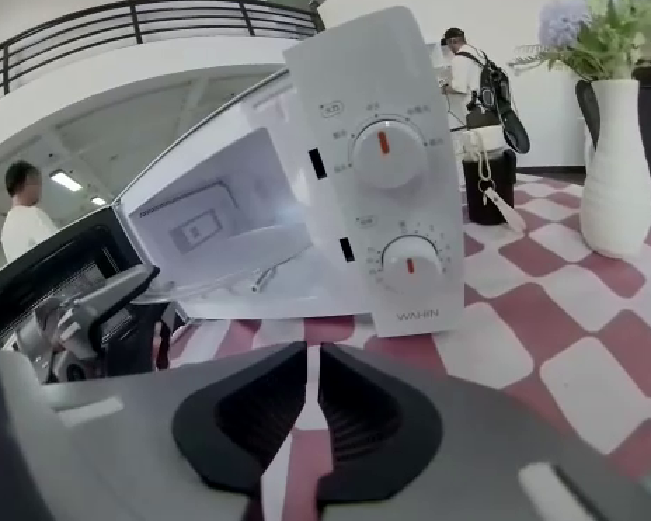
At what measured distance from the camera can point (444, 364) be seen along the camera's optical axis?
6.27 inches

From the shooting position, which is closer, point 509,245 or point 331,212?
point 331,212

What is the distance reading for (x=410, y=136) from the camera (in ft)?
0.29

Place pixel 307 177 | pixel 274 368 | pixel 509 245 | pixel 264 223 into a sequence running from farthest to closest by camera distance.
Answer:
pixel 264 223, pixel 509 245, pixel 307 177, pixel 274 368

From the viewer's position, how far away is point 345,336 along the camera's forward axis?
0.742ft

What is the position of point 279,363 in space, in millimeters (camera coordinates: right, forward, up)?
(-19, 86, -44)

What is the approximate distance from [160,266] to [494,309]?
458 mm

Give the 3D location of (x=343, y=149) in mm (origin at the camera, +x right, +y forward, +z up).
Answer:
(11, 113, 64)

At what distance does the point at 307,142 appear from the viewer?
0.14 meters

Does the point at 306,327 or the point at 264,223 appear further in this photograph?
the point at 264,223

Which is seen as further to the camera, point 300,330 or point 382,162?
point 300,330

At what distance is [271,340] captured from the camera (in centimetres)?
25.6

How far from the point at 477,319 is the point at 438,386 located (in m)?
0.15

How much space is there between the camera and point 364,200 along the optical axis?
0.13 metres

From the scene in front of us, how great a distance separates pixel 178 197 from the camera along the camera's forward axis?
33.2cm

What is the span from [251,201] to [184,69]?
2022mm

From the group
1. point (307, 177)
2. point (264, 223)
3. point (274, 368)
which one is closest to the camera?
point (274, 368)

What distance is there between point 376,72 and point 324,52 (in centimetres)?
3.1

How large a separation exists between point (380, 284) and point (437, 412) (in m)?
0.11

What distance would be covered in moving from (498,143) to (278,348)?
36.7cm

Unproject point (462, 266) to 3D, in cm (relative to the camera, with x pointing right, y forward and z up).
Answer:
(9.6, 13.5, -0.5)

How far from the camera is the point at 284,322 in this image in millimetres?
280

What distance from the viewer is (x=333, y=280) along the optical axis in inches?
8.23
